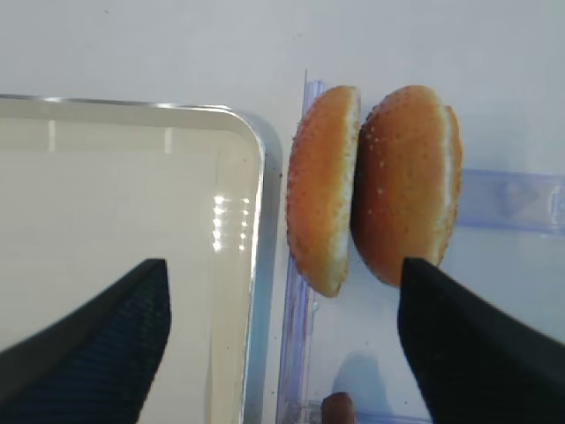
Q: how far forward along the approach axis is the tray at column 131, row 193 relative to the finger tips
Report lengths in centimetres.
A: ~15 centimetres
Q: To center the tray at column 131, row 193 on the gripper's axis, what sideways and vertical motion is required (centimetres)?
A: Left 10 centimetres, down 3 centimetres
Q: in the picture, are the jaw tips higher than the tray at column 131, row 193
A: No
